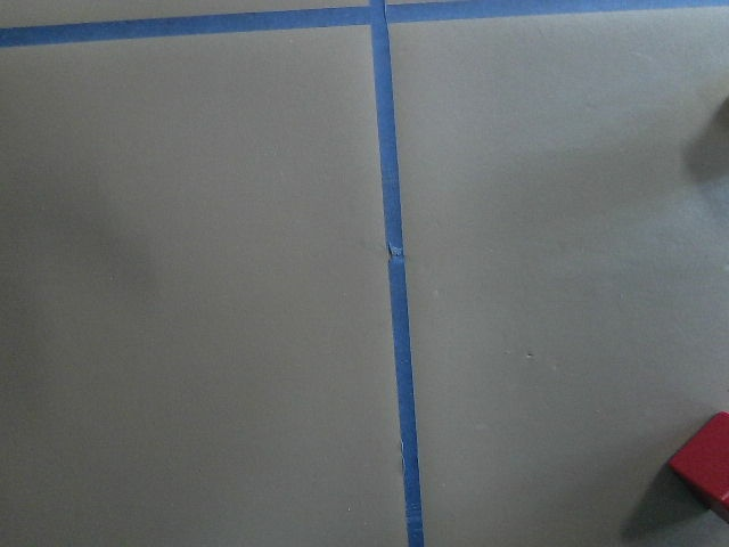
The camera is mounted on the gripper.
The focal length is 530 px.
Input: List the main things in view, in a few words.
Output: Blue tape, grey surface, red block
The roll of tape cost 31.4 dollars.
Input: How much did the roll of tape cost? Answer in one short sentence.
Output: The roll of tape cost 31.4 dollars.
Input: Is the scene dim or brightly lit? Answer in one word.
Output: Dim
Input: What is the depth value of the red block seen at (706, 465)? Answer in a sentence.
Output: The estimated depth of the red block seen at (706, 465) from the camera is 0.316 meters.
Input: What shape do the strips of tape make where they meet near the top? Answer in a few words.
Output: A T or cross shape
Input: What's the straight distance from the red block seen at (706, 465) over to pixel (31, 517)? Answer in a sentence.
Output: The real-world distance between the red block seen at (706, 465) and pixel (31, 517) is approximately 0.405 meters.
